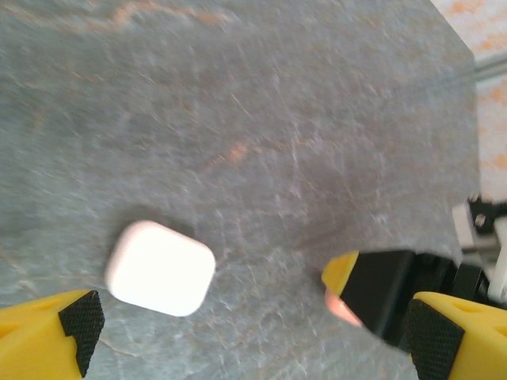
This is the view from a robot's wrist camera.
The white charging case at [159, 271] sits 0.170 m from the camera.
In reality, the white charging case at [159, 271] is 0.059 m wide.
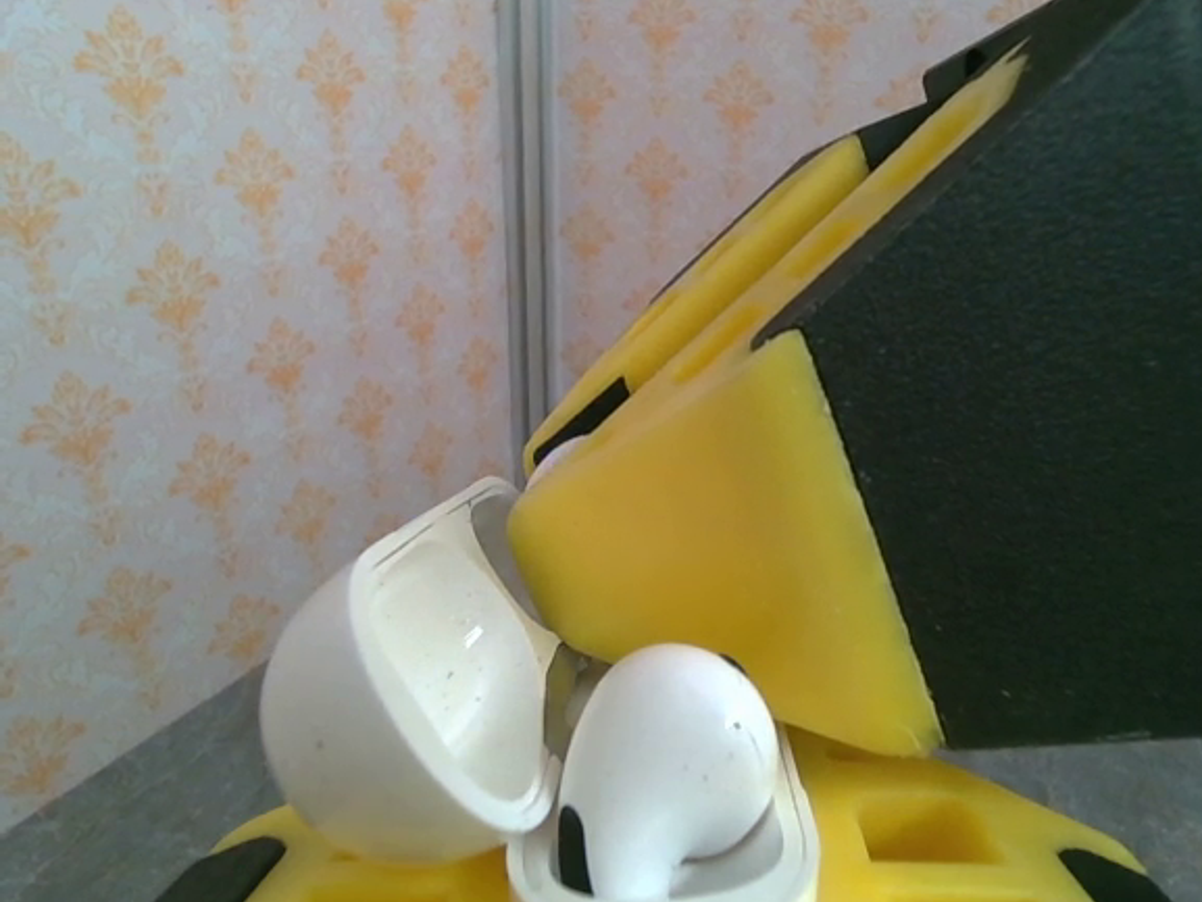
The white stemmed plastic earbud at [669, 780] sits 0.060 m from the camera.
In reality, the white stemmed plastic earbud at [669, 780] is 0.016 m wide.
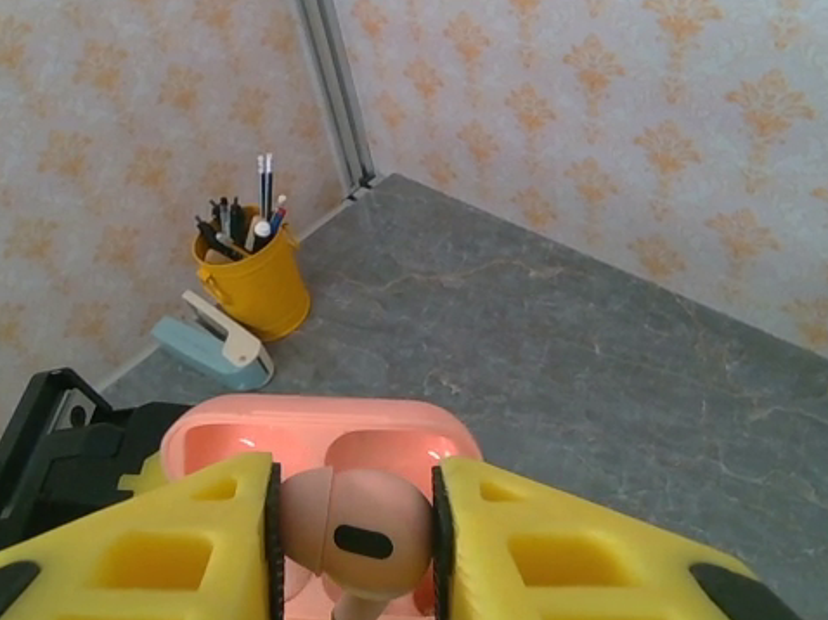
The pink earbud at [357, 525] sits 0.086 m from the camera.
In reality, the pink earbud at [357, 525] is 0.018 m wide.
